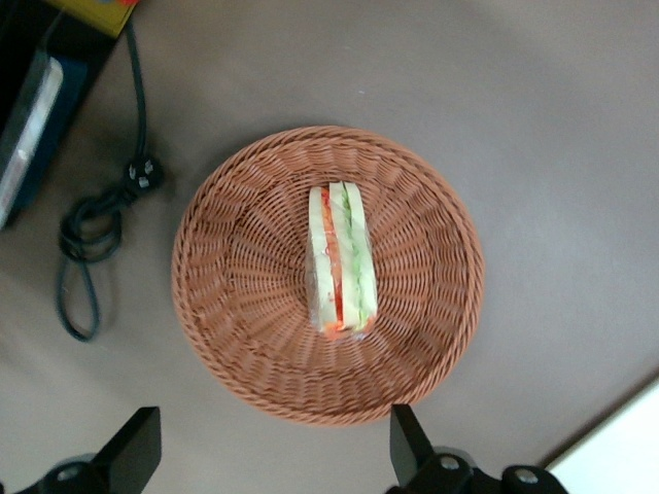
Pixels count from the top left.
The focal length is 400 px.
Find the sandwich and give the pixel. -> column 342, row 262
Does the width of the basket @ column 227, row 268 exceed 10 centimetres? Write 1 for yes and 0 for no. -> 1
